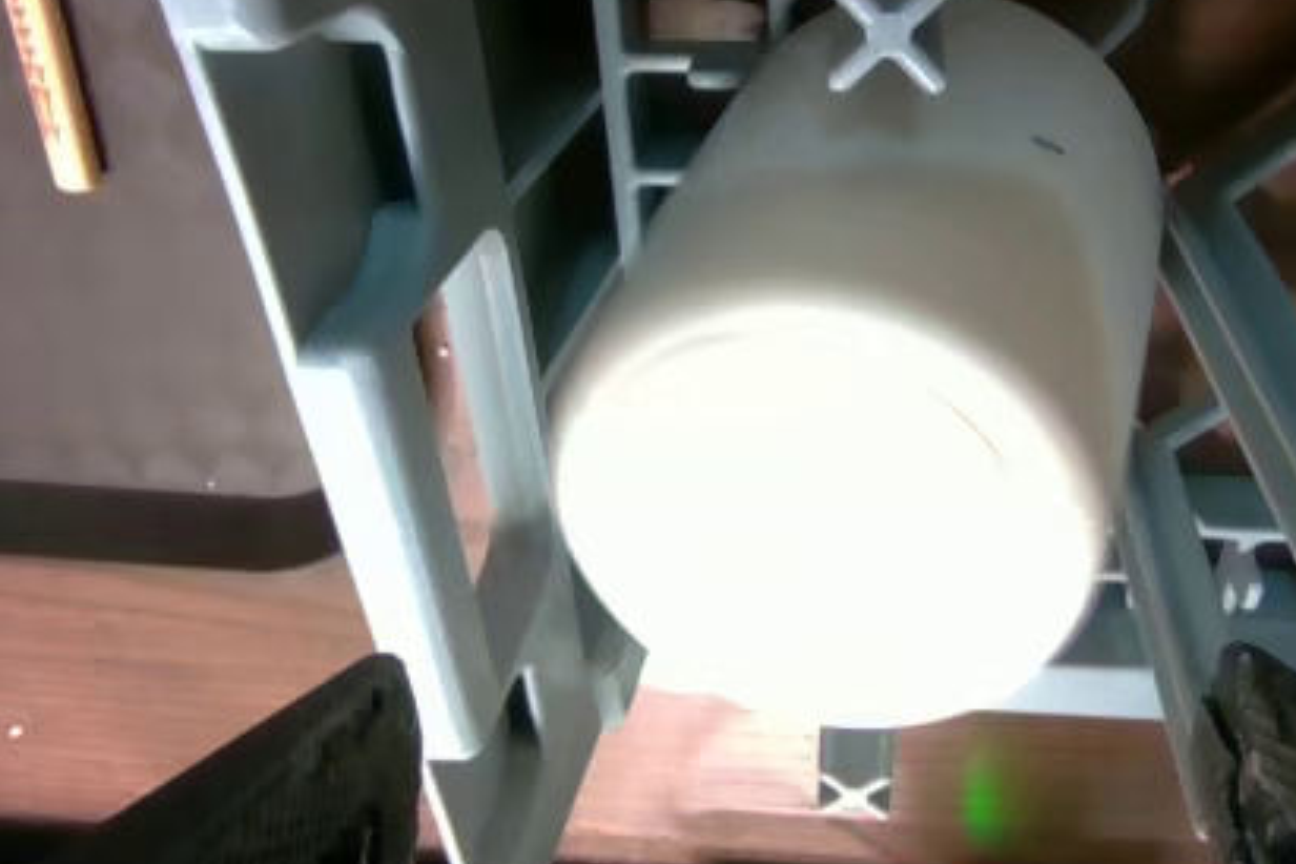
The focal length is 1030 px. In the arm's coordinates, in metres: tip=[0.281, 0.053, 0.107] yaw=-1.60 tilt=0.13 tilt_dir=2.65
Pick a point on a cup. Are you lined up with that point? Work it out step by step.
Cup: pixel (849, 370)
Spot straight below the gripper: (801, 595)
Error right in the picture ~ 0.004 m
Error up in the picture ~ 0.029 m
Picture right, in the arm's axes = (cos(yaw), sin(yaw)) = (cos(-1.60), sin(-1.60)) = (-0.029, -1.000)
Picture up, in the arm's axes = (-sin(yaw), cos(yaw)) = (1.000, -0.029)
Move = error right * picture right + error up * picture up = 0.004 * (-0.029, -1.000) + 0.029 * (1.000, -0.029) = (0.029, -0.005) m
New position = tip + move = (0.281, 0.053) + (0.029, -0.005) = (0.310, 0.048) m
Distance to move = sqrt(0.029**2 + (-0.005)**2) = 0.029 m
Lined up (within 0.02 m)? 0.029 >= 0.02, so no
